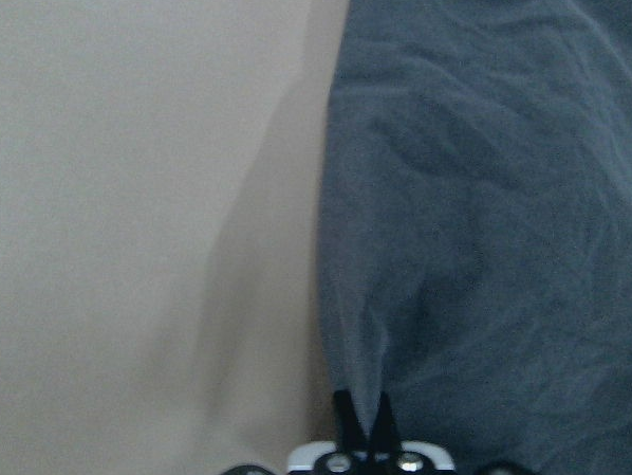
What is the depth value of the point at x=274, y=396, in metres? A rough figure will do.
0.15 metres
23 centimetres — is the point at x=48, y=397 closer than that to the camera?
yes
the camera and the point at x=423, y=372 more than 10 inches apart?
no
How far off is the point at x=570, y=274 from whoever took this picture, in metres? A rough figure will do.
0.18 metres
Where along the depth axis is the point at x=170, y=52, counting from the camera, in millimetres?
139 millimetres
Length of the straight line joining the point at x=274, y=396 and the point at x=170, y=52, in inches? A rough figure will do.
4 inches
